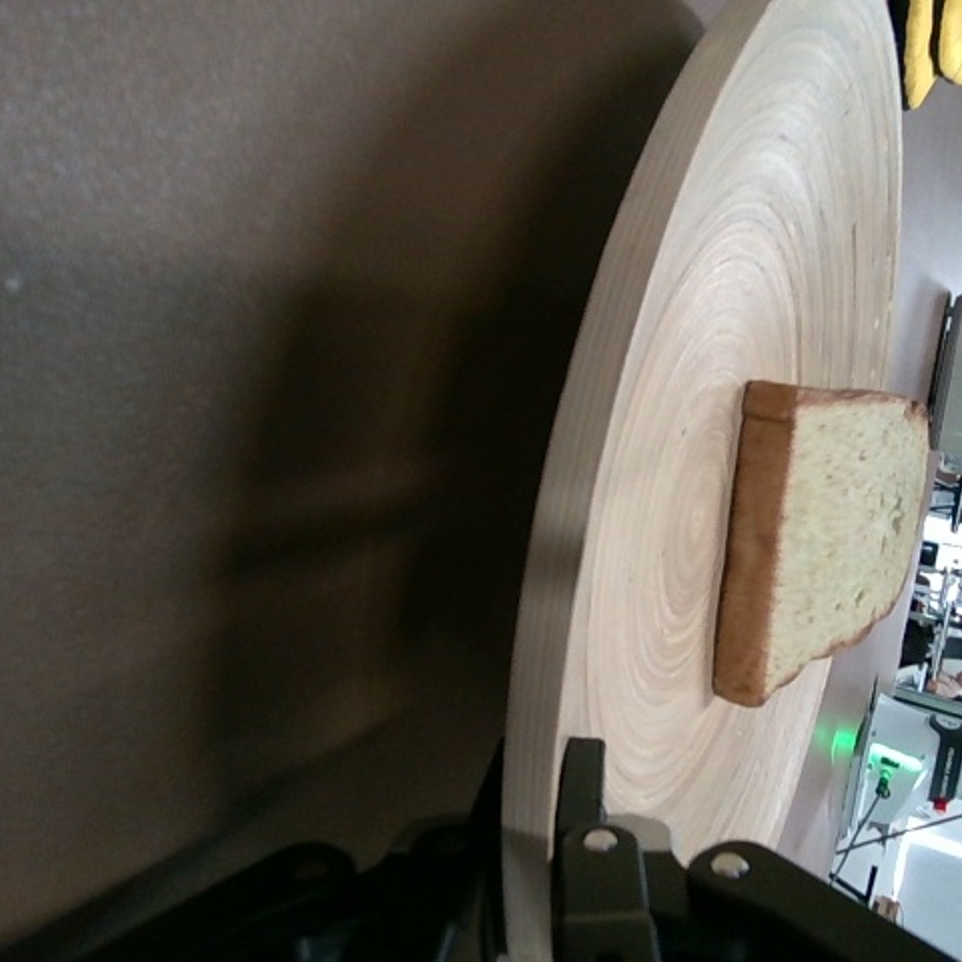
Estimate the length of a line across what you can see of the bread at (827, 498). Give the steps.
Real size: about 10.6 cm
Edges: (808, 663), (841, 389)
Size in pixels = sqrt((841 - 808)^2 + (663 - 389)^2) = 276 px
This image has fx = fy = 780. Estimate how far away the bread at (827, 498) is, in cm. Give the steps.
Distance from the camera = focal length * real size / size in pixels = 780 * 10.6 / 276 = 30.0 cm
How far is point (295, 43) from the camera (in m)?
0.102
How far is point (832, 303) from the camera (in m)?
0.297
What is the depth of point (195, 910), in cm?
10.1
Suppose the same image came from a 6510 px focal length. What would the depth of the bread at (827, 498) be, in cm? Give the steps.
Distance from the camera = focal length * real size / size in pixels = 6510 * 10.6 / 276 = 250.0 cm
